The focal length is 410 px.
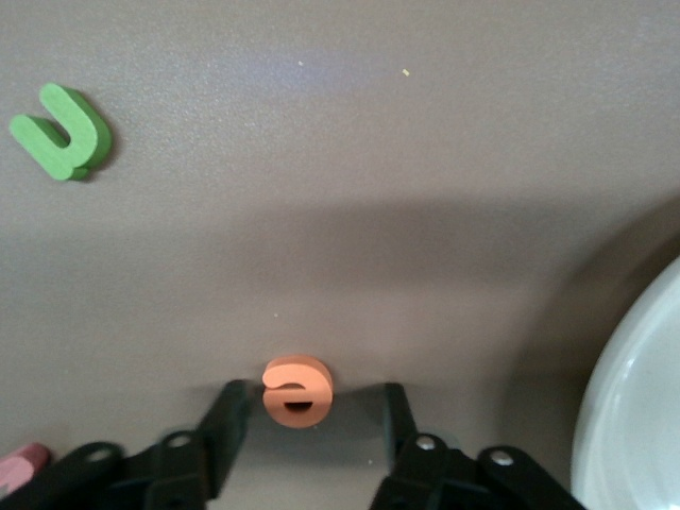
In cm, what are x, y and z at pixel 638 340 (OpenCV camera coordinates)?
(8.7, 2.5, 12.0)

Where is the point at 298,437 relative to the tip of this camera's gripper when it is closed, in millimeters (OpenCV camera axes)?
(-6, 10, -5)

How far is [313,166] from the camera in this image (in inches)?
5.43

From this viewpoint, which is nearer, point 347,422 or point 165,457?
point 165,457

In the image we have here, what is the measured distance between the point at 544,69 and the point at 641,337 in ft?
0.287

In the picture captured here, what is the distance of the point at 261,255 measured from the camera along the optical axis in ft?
0.474

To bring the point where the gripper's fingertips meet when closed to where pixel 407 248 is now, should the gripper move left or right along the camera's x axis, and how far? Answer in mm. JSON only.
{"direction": "right", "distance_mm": 33}

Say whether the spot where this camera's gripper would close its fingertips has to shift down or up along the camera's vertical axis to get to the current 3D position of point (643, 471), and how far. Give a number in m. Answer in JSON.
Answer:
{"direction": "down", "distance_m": 0.019}

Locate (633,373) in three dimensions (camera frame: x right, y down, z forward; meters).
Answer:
(0.098, 0.039, 0.136)

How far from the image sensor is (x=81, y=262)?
0.482 feet

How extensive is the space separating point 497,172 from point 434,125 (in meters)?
0.026

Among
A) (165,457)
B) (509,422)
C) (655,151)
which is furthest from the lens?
(509,422)

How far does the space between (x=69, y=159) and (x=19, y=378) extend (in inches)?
3.55

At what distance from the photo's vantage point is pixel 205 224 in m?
0.143

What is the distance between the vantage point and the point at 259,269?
0.477 feet

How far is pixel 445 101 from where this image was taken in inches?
5.22

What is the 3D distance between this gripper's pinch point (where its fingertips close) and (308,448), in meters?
0.016

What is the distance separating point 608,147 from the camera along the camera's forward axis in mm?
134

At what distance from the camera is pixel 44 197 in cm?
14.3

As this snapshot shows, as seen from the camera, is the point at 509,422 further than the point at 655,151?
Yes

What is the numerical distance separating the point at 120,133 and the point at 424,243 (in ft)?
0.359

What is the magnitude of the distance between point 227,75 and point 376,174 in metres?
0.058

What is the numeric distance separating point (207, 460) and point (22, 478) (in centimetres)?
9.4

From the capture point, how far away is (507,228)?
140 mm

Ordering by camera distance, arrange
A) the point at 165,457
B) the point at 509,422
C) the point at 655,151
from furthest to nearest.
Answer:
1. the point at 509,422
2. the point at 655,151
3. the point at 165,457

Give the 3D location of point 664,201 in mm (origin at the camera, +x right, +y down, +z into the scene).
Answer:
(108, -19, 136)

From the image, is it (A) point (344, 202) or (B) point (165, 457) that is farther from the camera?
(A) point (344, 202)
